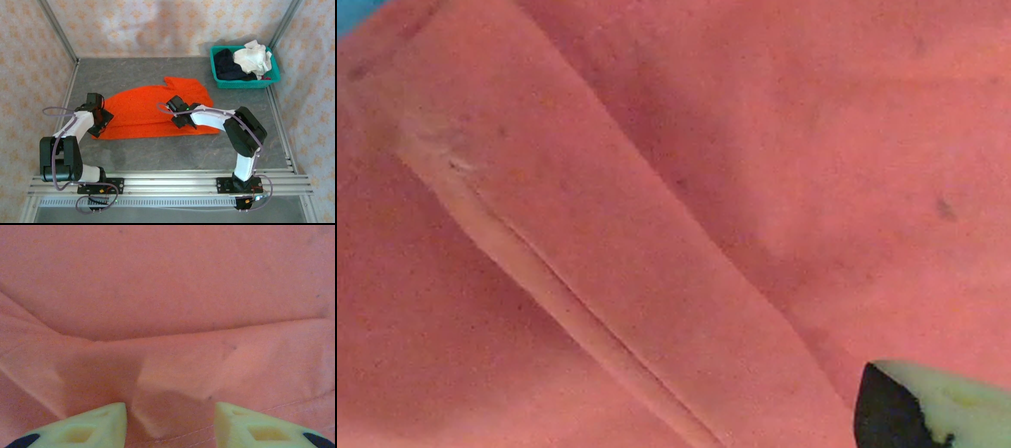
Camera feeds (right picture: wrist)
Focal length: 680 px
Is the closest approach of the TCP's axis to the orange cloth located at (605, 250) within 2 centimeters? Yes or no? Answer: yes
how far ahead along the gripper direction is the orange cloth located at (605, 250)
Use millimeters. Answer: around 25 millimeters
